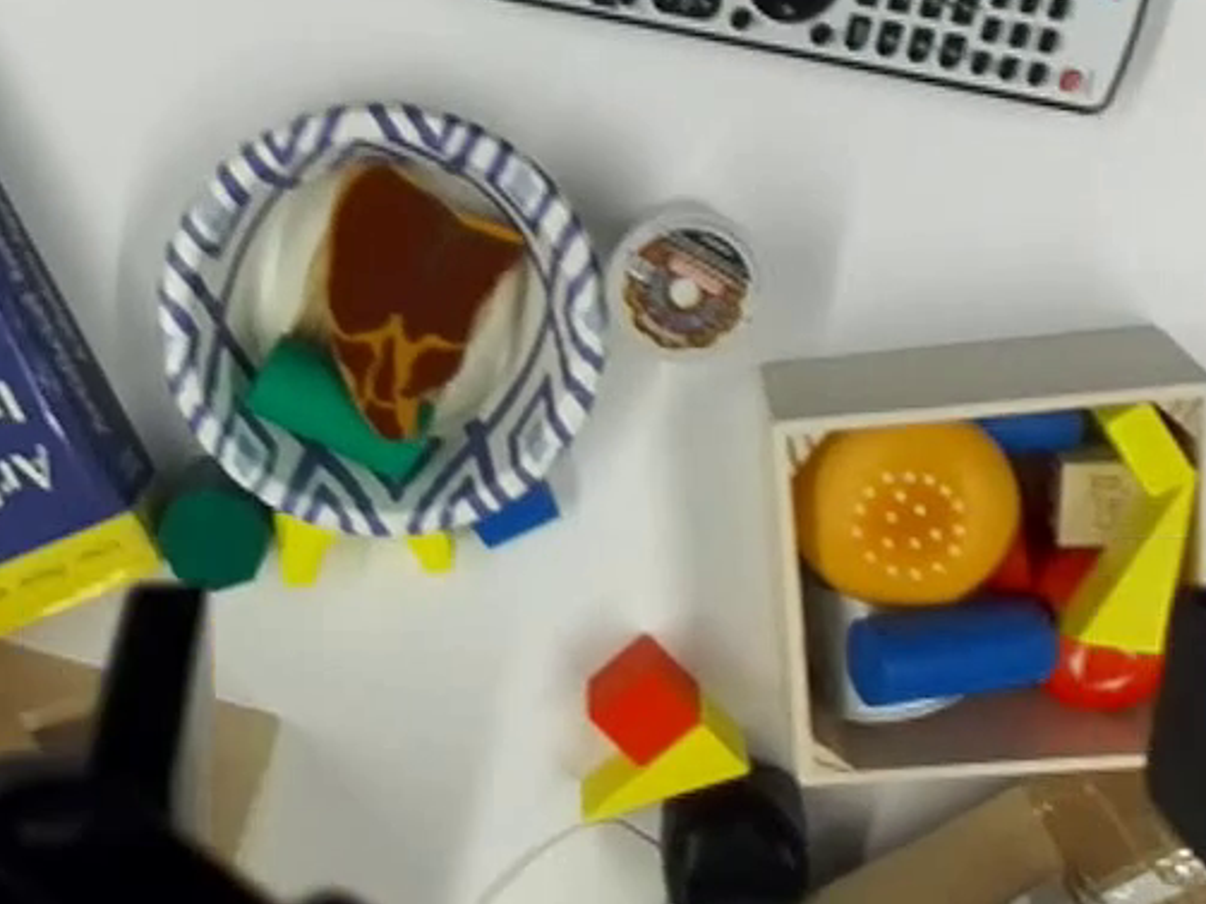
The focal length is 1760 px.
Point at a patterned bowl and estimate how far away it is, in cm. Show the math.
Position in the image: (485, 463)
Edges: (159, 320), (605, 320)
Apparent size = 605 - 159 = 446 px
True size ≈ 14.9 cm
Depth = focal length × true size / apparent size = 1760 × 14.9 / 446 = 58.8 cm
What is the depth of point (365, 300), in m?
0.584
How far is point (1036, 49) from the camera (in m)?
0.547
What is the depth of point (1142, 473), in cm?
54.1
